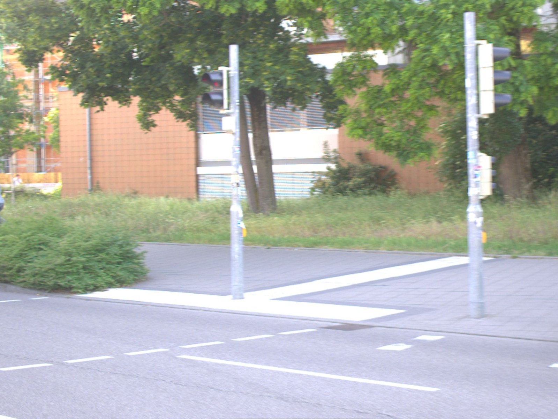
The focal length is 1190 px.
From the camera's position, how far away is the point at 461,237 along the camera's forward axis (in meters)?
22.1

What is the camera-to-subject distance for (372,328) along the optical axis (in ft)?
45.0

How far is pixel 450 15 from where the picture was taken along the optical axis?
70.6 ft

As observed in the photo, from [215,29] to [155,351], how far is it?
1399cm

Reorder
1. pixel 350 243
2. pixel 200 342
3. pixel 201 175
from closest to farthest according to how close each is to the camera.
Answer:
pixel 200 342
pixel 350 243
pixel 201 175

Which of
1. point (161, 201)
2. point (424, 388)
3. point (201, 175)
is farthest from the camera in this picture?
point (201, 175)

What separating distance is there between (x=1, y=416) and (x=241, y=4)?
14.6 metres

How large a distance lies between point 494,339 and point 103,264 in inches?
316

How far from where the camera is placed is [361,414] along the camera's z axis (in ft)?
27.8

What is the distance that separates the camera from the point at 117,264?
19.2 m

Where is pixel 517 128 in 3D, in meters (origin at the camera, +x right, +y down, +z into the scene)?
(5.46, -1.84, 27.34)

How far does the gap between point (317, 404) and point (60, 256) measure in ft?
34.8

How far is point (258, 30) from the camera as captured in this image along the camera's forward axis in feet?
78.0

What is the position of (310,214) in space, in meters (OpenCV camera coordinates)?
(0.76, 0.12, 28.58)

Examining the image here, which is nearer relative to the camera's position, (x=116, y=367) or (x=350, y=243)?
(x=116, y=367)

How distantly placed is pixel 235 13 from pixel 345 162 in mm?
17227

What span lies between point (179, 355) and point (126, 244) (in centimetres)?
820

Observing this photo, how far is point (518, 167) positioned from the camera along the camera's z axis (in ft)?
89.9

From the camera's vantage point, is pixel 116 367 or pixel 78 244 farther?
pixel 78 244

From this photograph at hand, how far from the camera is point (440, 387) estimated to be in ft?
31.3

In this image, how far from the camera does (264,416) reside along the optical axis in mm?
8410

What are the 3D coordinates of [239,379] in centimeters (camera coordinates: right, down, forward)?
(-33, 141, 1000)

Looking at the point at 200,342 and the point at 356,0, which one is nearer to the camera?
the point at 200,342
